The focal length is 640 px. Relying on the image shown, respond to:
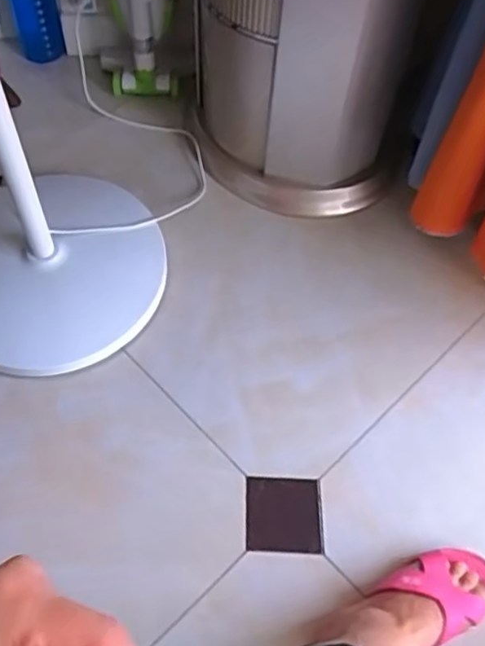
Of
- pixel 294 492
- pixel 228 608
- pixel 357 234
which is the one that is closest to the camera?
pixel 228 608

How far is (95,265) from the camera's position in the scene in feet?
3.334

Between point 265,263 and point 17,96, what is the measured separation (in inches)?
24.05

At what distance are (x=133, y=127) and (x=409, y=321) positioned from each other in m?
0.629

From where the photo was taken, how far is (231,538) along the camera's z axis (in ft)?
2.865

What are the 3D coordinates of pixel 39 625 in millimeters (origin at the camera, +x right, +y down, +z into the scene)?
(-74, 108, 229)

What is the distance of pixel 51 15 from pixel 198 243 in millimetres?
605

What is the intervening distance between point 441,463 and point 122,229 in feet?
1.981

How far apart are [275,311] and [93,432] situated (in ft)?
1.138

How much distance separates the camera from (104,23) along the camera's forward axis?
1230 millimetres

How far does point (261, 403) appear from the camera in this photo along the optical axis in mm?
967

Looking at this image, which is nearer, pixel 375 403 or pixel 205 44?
pixel 375 403

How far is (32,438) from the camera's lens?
0.909 metres

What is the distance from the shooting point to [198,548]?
86.1 cm

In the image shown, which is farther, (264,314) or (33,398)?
(264,314)

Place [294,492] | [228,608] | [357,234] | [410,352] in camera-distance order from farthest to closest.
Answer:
[357,234] > [410,352] > [294,492] > [228,608]

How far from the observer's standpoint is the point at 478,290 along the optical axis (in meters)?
1.095

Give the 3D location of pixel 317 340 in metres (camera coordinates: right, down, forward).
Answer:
(0.113, 0.025, 1.032)

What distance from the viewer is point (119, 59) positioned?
1.278m

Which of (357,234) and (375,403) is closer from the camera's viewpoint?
(375,403)

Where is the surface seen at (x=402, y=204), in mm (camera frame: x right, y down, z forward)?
(279, -214, 1169)

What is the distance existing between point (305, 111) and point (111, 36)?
1.586 ft

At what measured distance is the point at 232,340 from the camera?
1008 millimetres
